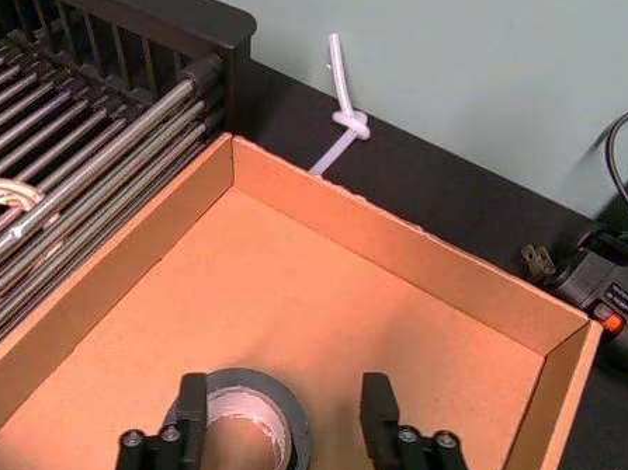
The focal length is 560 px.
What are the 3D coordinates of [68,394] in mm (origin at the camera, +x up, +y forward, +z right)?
(-72, 240, -111)

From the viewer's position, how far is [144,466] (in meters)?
0.148

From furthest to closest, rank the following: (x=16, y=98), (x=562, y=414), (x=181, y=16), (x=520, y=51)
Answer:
(x=16, y=98)
(x=520, y=51)
(x=181, y=16)
(x=562, y=414)

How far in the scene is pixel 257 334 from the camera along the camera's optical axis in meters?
0.267

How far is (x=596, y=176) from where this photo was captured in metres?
0.321

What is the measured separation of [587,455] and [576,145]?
0.530ft

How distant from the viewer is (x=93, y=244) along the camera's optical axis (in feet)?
0.813

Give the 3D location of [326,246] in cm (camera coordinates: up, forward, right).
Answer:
(-0.6, 30.3, 0.6)

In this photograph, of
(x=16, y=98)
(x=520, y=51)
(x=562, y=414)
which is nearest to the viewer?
(x=562, y=414)

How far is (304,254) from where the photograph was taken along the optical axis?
0.978 feet

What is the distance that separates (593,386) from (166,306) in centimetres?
20.6

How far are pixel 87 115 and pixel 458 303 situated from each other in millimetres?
250

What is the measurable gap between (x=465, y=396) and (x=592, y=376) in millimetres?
63

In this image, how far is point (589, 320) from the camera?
0.805 feet

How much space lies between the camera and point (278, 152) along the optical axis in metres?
0.343

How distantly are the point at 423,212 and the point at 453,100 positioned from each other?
73 millimetres

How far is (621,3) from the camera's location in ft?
0.845

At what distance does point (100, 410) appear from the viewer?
9.36 inches

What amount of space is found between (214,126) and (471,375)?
0.585ft

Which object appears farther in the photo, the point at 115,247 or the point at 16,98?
the point at 16,98

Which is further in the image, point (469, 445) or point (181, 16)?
point (181, 16)

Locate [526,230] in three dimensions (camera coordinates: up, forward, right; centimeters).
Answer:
(0.2, 32.1, 11.8)

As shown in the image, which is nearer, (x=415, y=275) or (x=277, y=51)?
(x=415, y=275)
